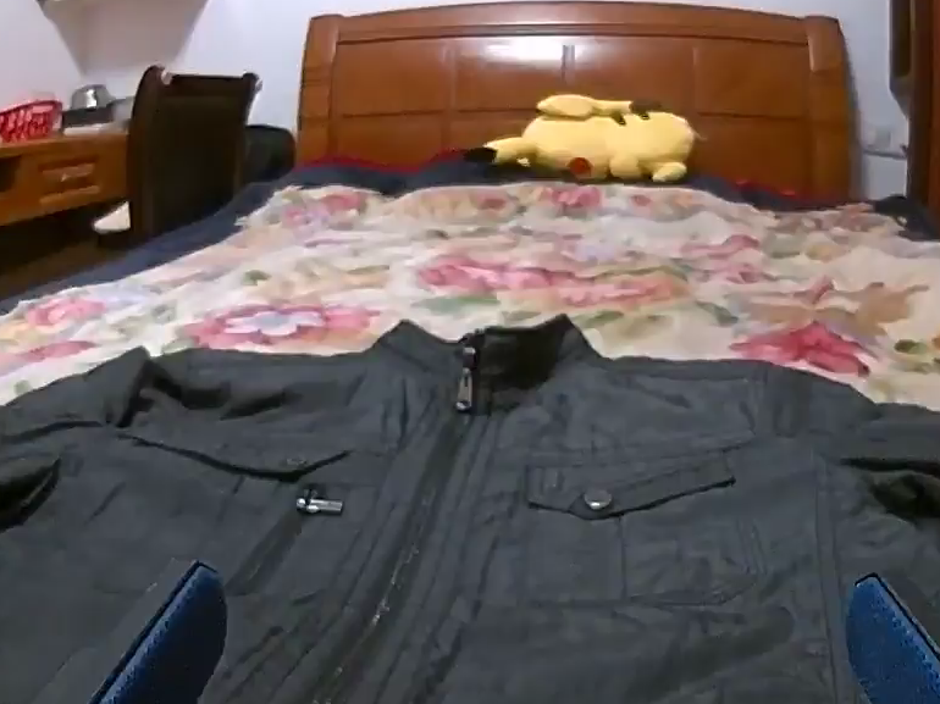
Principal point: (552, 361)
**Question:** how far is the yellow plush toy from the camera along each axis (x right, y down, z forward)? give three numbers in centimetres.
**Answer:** (21.0, -47.8, 163.7)

